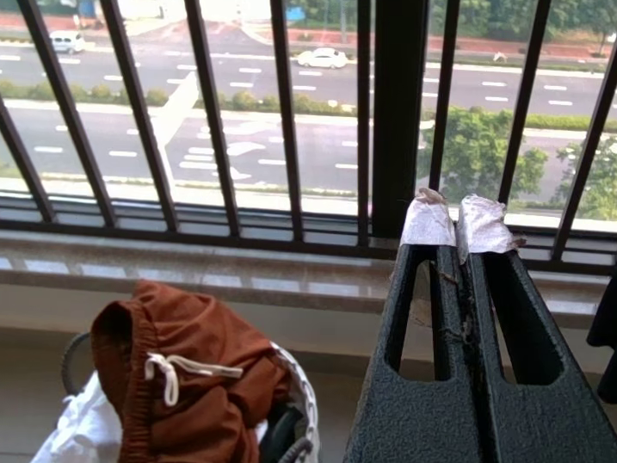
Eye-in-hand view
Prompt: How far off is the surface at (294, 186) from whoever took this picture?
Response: 1049 mm

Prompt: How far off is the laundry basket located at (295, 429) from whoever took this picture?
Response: 847 mm

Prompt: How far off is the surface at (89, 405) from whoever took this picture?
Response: 843 mm

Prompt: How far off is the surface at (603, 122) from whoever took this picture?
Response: 837 mm

